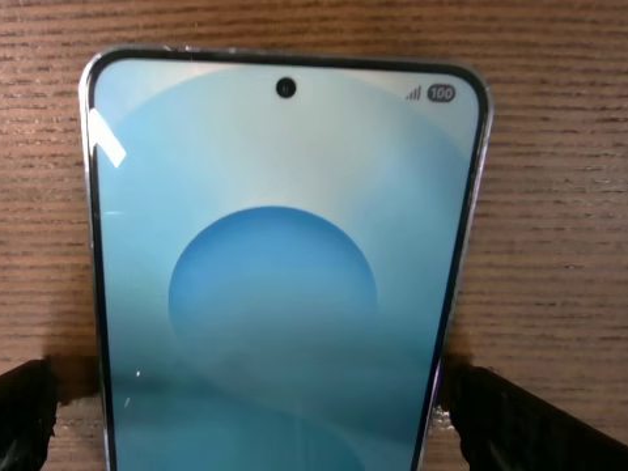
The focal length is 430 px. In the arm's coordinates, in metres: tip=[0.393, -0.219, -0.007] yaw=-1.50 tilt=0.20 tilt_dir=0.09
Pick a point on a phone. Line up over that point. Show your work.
Phone: at (266, 438)
Spot straight below the gripper: (256, 387)
Gap right in the picture ≈ 0.002 m
Gap up in the picture ≈ -0.008 m
Picture right, in the arm's axes = (cos(yaw), sin(yaw)) = (cos(-1.50), sin(-1.50)) = (0.071, -0.997)
Picture up, in the arm's axes = (-sin(yaw), cos(yaw)) = (0.997, 0.071)
Move = gap right × picture right + gap up × picture up = 0.002 × (0.071, -0.997) + (-0.008) × (0.997, 0.071) = (-0.008, -0.003) m
New position = tip + move = (0.393, -0.219) + (-0.008, -0.003) = (0.385, -0.222) m
Distance to move = √((-0.008)² + (-0.003)²) = 0.009 m
Lined up already (within 0.02 m)? 0.009 < 0.02, so yes
